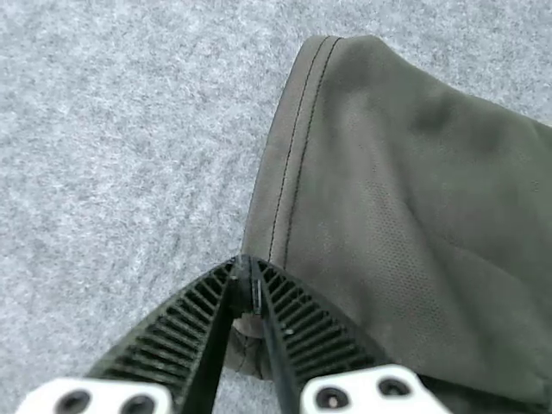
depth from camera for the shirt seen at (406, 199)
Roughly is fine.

0.16 meters

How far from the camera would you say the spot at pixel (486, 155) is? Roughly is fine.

0.18 meters

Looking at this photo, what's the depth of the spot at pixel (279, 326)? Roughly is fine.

0.09 meters

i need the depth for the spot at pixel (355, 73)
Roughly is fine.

0.18 meters

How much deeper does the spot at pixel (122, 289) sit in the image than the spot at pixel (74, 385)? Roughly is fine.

0.09 meters

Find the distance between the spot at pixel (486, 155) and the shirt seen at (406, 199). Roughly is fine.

0.05 meters

